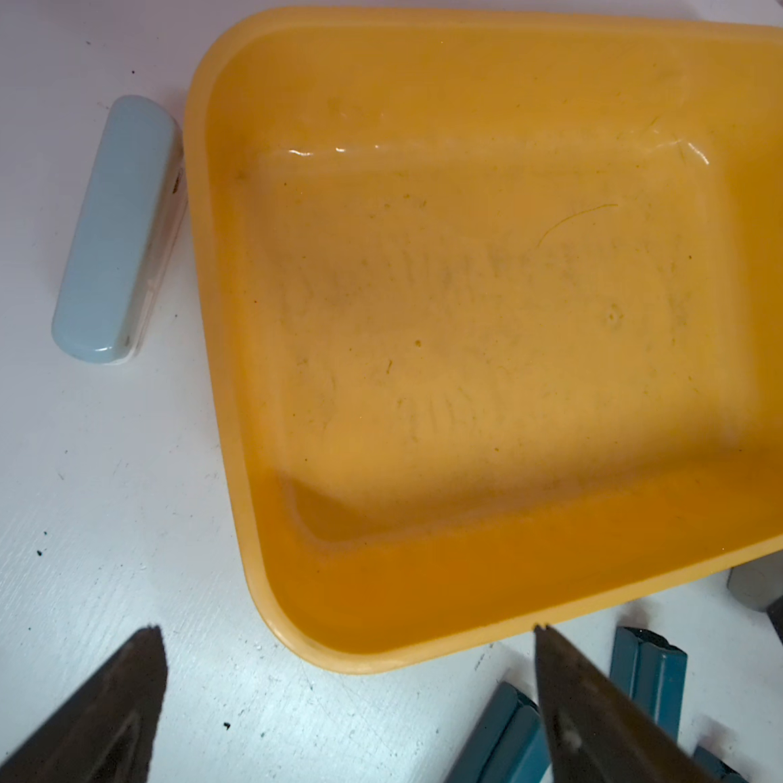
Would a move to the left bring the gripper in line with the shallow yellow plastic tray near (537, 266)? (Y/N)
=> N.
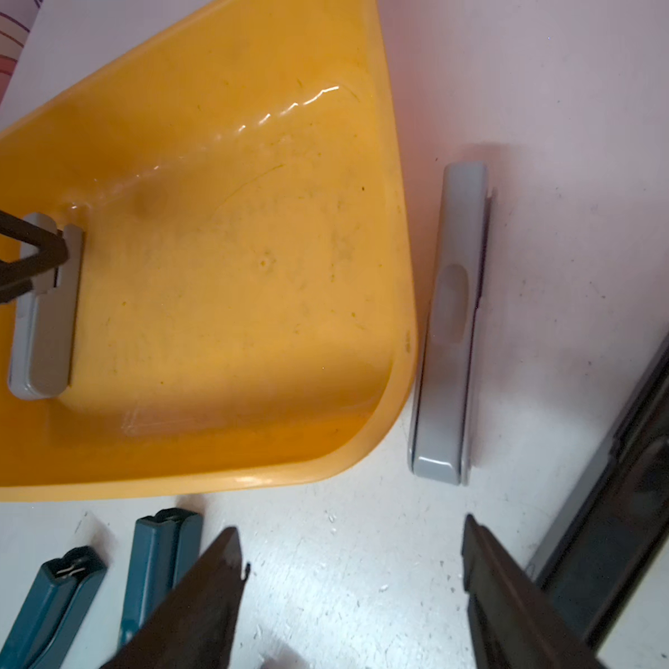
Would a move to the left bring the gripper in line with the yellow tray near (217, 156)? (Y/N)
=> Y.
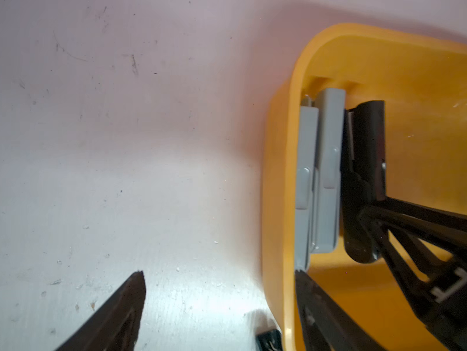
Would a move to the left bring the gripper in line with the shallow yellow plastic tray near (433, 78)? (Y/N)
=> N.
